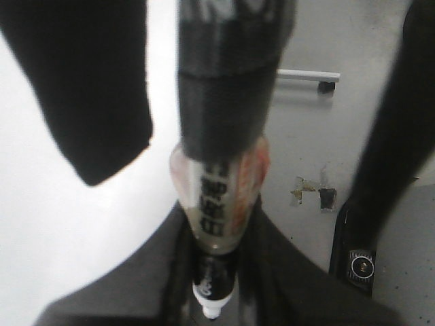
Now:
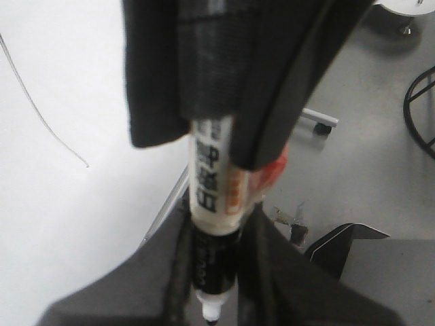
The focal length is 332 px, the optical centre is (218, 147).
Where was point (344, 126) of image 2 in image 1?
[347, 78]
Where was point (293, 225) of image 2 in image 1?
[320, 190]
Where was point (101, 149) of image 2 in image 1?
[110, 195]
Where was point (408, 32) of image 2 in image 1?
out of view
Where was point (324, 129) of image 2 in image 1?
[328, 86]
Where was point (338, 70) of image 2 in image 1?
[328, 21]
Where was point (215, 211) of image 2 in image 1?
moved
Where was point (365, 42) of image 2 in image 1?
out of view
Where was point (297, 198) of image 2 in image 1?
[318, 162]
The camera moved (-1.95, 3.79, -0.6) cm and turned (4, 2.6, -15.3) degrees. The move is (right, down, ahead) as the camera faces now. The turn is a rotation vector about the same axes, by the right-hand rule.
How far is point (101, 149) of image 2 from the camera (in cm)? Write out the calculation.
Same point in image 1: (110, 195)
Lens distortion: small
Corrected for the turn = (110, 195) rotated by (-4, -2.6, 15.3) degrees = (80, 186)
Shift in y = 186 - 149 = 37 px
Pixels from centre = 186 - 147 = 39 px
Depth = (focal length * move down - pixels from centre * move ahead) / shift = (332 * 3.79 - 39 * (-0.6)) / 37 = (1258.28 - (-23.4)) / 37 = 1281.68 / 37 = 34.6 cm
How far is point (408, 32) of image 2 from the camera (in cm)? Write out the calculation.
Same point in image 1: out of view, so can't triangulate
Depth by eye: about 147.7 cm
